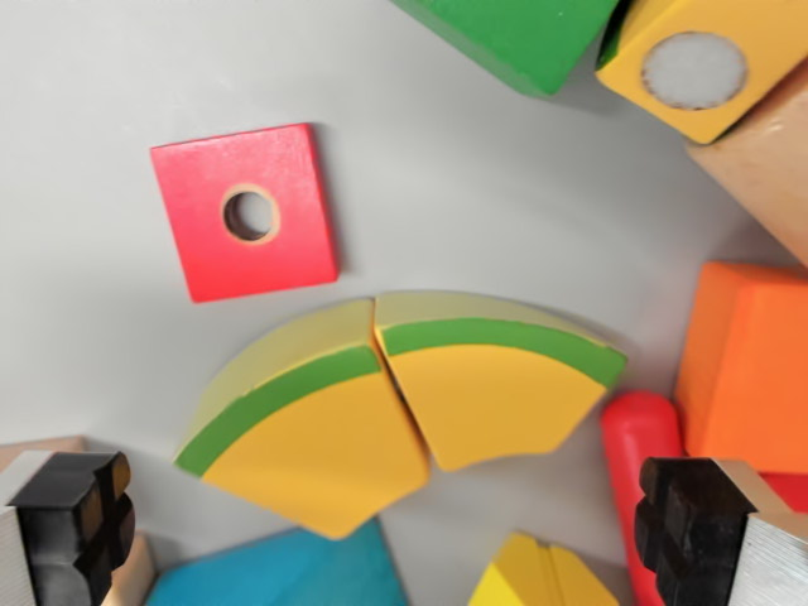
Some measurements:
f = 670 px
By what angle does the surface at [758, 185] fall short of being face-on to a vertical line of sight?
67°

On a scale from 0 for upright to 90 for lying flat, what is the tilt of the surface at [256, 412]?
83°

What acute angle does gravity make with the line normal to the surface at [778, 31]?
50°

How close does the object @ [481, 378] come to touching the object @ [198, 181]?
0.4 in

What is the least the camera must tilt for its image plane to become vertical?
73°

